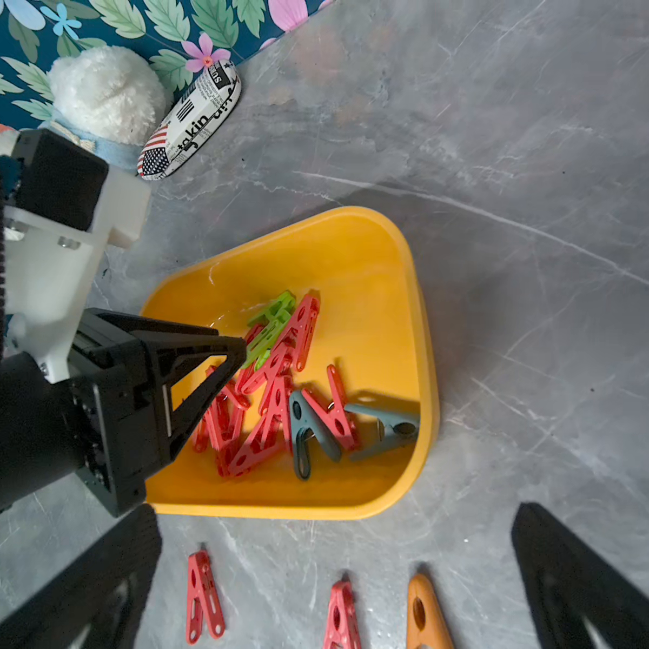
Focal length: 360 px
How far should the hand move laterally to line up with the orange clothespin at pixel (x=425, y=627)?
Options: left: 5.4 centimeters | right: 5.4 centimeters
right: 5.4 centimeters

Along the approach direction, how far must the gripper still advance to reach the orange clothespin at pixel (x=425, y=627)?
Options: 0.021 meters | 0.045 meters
0.045 meters

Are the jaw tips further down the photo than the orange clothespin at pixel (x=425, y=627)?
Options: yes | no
no

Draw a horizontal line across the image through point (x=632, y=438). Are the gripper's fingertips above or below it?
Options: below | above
below

